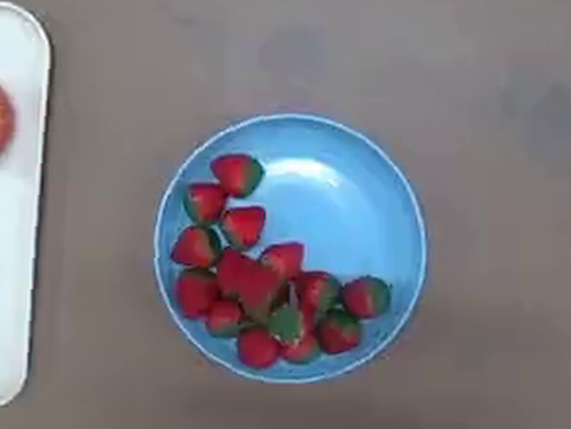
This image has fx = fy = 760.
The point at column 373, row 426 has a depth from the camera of five hundred eighty-eight millimetres.
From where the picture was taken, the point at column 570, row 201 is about five hundred sixty-seven millimetres away.
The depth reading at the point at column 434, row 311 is five hundred seventy-nine millimetres.
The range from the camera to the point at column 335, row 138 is five hundred fifty-six millimetres.
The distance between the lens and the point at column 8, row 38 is five hundred seventy-four millimetres.
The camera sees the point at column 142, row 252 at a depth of five hundred eighty-five millimetres.
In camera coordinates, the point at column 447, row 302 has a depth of five hundred seventy-seven millimetres.
